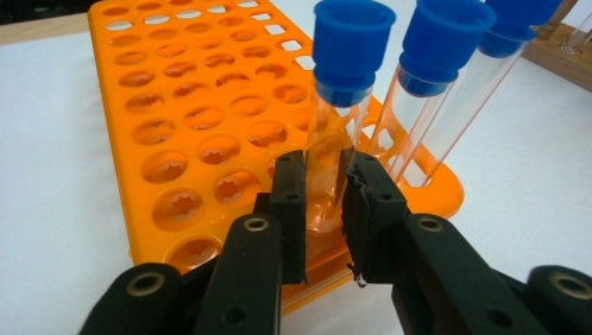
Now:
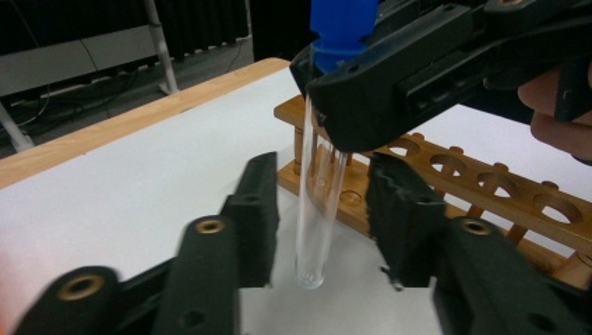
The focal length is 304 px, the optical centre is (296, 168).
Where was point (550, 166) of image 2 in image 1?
out of view
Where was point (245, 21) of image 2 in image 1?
out of view
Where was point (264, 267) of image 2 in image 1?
on the gripper
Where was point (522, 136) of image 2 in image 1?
out of view
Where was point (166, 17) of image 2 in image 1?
out of view
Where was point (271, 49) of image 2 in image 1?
out of view
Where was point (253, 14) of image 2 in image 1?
out of view
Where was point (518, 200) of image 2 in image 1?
out of view
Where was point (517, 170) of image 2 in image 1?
out of view
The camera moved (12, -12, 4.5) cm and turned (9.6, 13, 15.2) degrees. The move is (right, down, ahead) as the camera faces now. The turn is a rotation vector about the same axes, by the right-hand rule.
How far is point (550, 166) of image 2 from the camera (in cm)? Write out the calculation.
Match in image 1: out of view, so can't triangulate
Depth: about 33.0 cm
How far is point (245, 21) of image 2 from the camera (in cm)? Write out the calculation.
Match in image 1: out of view, so can't triangulate
Depth: about 247.7 cm
